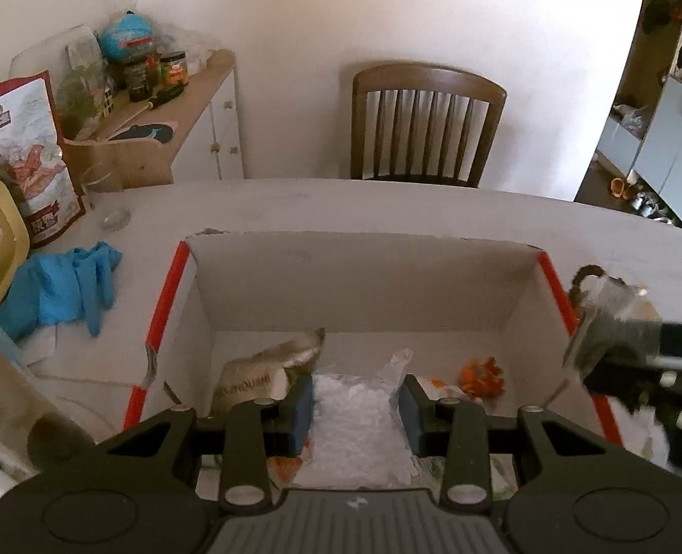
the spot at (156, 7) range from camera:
759 mm
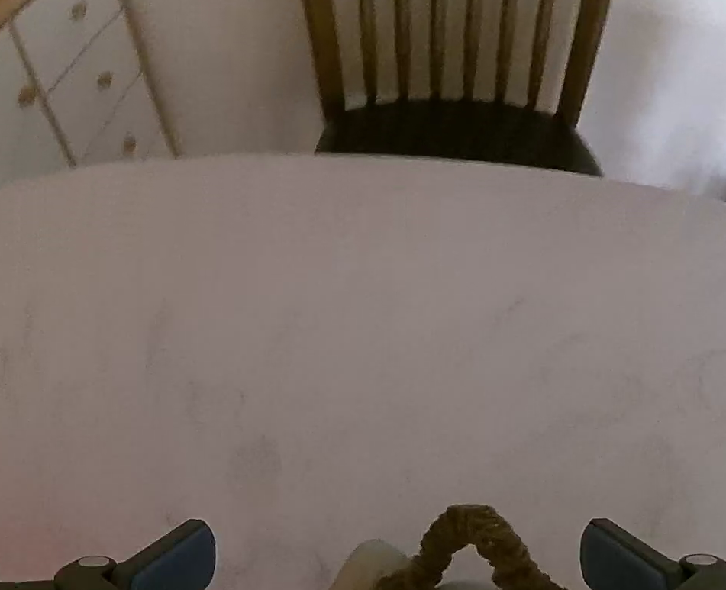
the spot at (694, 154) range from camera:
1009 mm
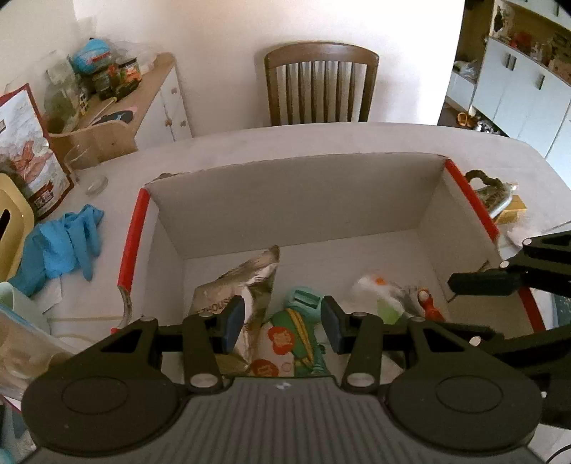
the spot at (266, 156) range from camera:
386 mm
